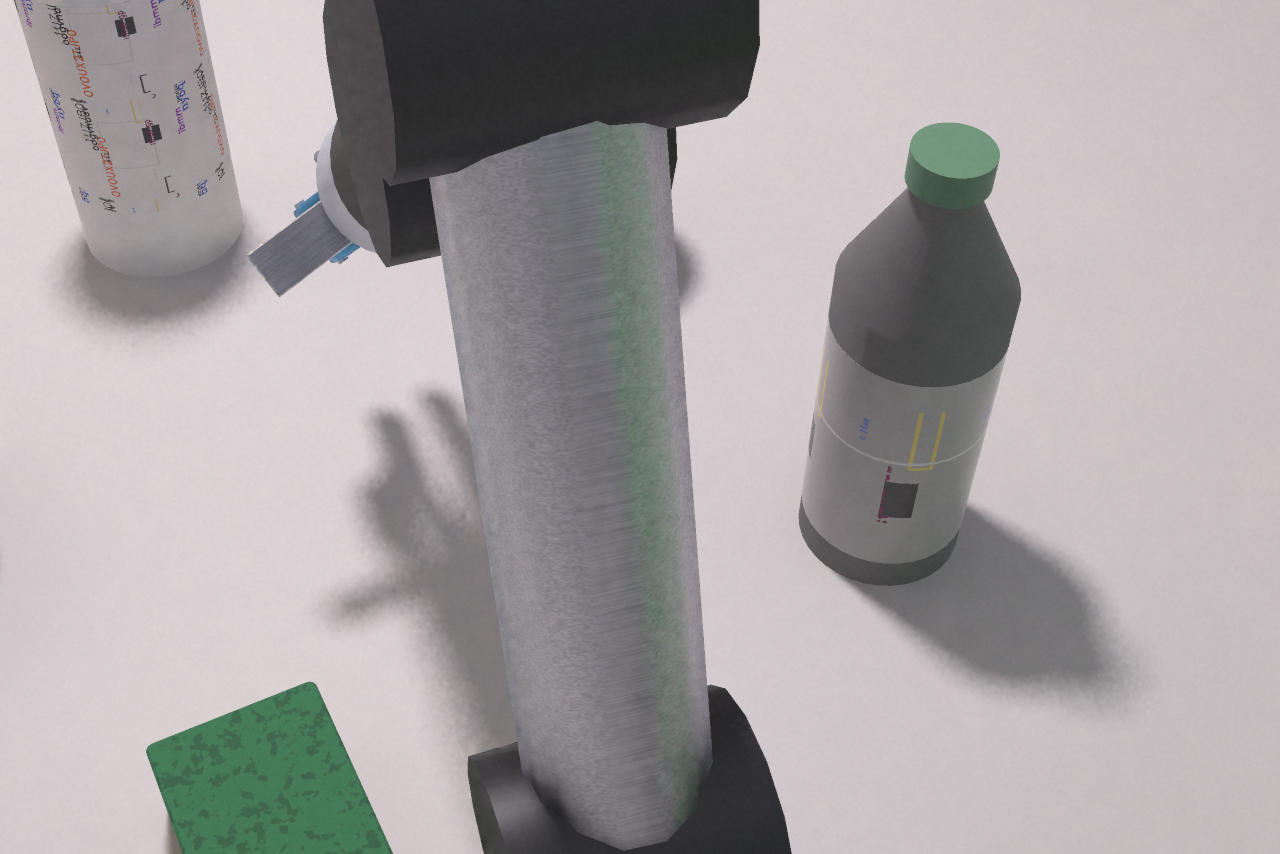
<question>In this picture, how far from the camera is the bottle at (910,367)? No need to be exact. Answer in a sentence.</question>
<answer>From where the picture was taken, the bottle at (910,367) is about 23in away.</answer>
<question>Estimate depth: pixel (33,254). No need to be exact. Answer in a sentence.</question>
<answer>The scene depth at pixel (33,254) is 31in.</answer>
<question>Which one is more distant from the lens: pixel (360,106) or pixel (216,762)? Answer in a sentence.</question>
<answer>Of pixel (360,106) and pixel (216,762), the one sitting further away is pixel (216,762).</answer>
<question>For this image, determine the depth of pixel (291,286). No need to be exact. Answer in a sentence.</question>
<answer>The depth of pixel (291,286) is 23in.</answer>
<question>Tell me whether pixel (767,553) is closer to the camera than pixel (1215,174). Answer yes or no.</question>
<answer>yes</answer>
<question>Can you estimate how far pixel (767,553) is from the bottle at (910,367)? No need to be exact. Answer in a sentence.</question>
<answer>The 3D distance between the bottle at (910,367) and pixel (767,553) comes to 5in.</answer>
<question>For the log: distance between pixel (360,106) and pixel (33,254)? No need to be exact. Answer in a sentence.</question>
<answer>The direct distance between pixel (360,106) and pixel (33,254) works out to 20in.</answer>
